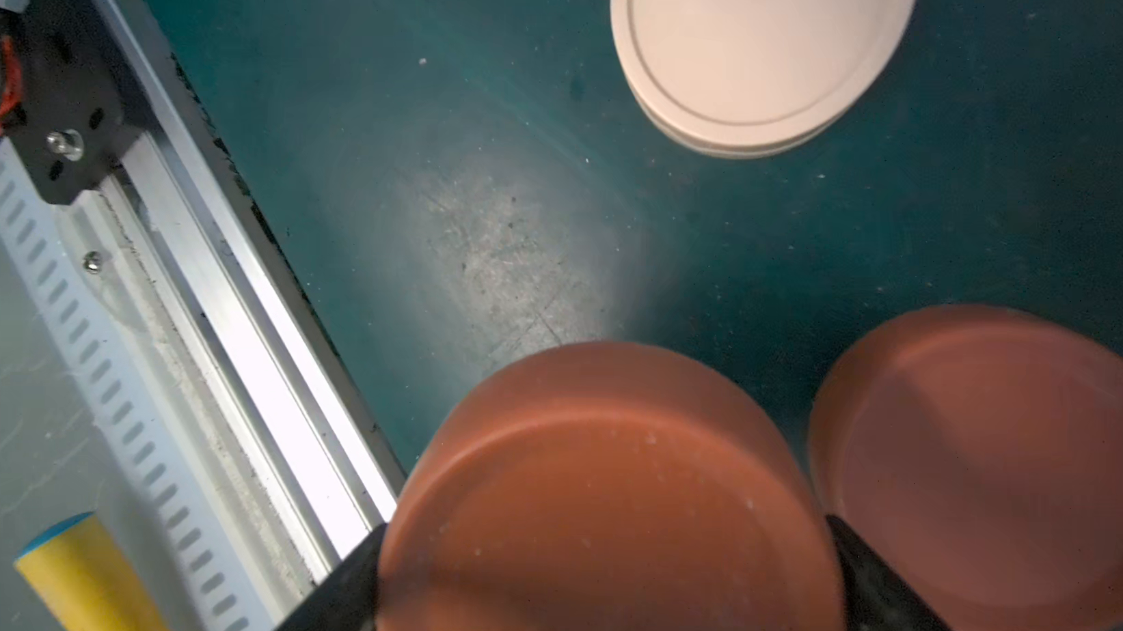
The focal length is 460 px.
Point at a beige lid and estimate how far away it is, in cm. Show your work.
Pixel: (762, 0)
Endpoints: (613, 30), (903, 30)
Apparent size = 903 - 613 = 290 px
Physical size ~ 7.6 cm
Distance = focal length * physical size / apparent size = 460 * 7.6 / 290 = 12.1 cm
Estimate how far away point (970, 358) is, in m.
0.121
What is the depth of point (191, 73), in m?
0.199
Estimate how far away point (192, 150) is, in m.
0.201
